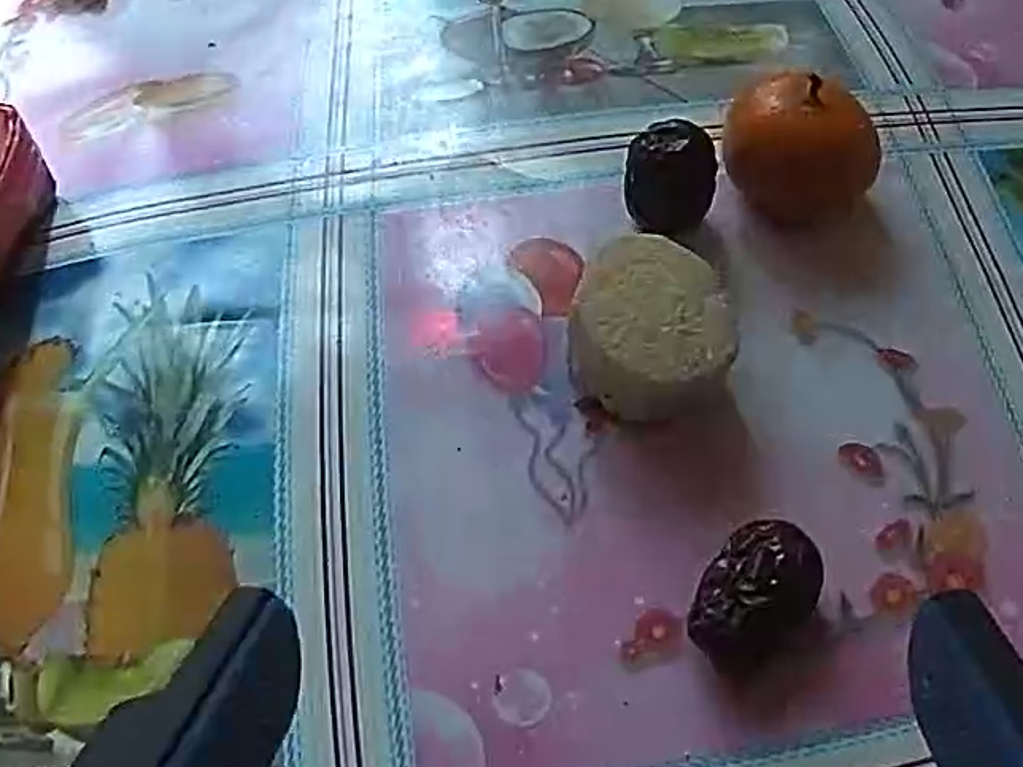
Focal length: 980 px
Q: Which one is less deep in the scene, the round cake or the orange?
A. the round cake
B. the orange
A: A.
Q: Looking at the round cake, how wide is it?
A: 1.1 in.
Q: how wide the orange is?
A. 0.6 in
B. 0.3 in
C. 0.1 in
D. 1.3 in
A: D.
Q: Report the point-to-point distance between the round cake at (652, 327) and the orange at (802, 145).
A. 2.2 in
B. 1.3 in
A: A.
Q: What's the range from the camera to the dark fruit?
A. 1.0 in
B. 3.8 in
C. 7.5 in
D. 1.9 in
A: C.
